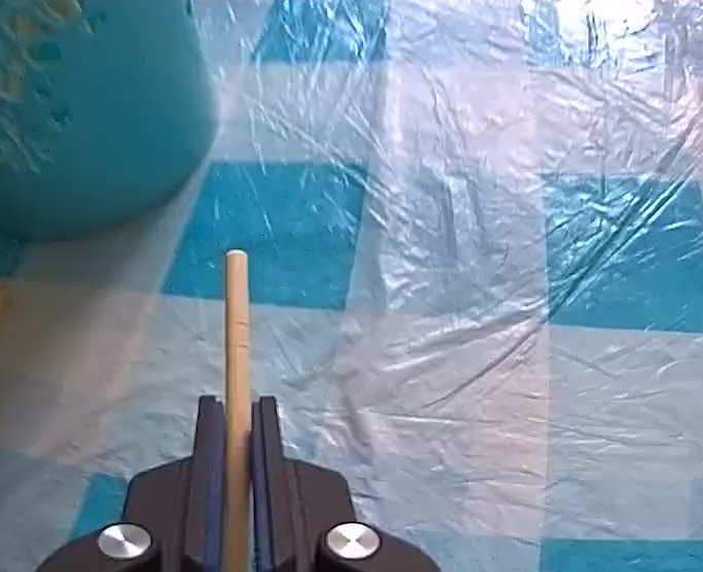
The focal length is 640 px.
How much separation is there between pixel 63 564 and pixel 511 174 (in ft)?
0.555

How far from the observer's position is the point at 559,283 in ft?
0.561

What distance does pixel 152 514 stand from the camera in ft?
0.278

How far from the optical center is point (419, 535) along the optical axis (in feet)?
0.443

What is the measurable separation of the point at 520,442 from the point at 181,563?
0.310 ft

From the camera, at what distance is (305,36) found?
24.8cm

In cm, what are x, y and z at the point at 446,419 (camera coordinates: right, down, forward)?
(2.4, 3.2, 15.2)

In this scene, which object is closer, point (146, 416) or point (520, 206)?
point (146, 416)

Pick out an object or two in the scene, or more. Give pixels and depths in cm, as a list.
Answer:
- chopstick (237,336): 14.0 cm

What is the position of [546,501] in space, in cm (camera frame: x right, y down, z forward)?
(4.6, 4.9, 13.7)

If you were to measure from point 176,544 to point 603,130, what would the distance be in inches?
7.39

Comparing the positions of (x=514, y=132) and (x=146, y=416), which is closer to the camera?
(x=146, y=416)

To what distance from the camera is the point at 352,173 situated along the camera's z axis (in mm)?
202

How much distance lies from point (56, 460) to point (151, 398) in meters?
0.031

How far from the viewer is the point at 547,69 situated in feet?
0.733

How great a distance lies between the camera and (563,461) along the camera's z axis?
142mm

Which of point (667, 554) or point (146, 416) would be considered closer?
point (667, 554)

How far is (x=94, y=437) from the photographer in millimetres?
154
